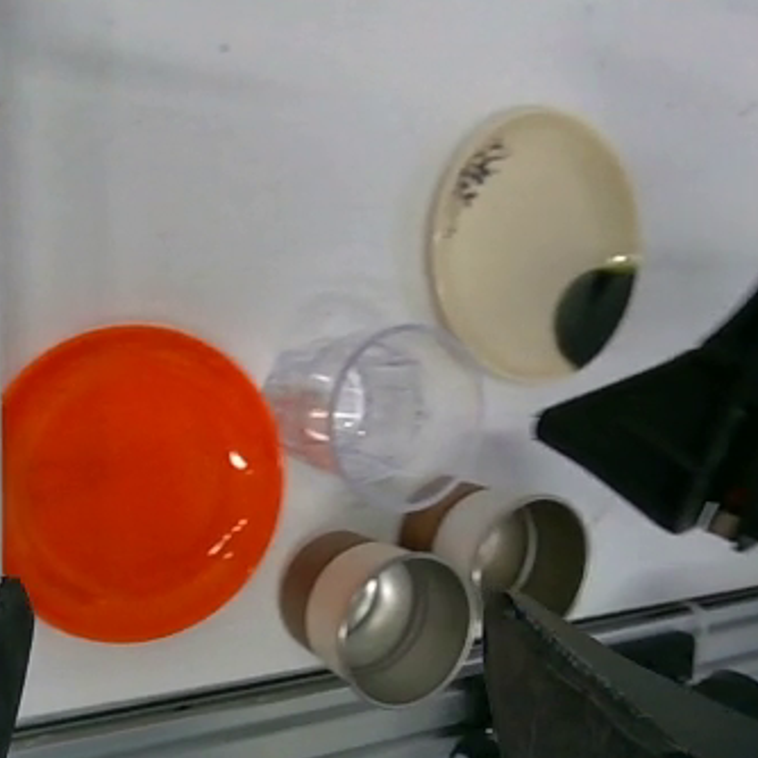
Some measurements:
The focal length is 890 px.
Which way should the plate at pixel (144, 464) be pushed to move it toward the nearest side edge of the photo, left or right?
left
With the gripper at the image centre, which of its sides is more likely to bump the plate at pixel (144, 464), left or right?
left
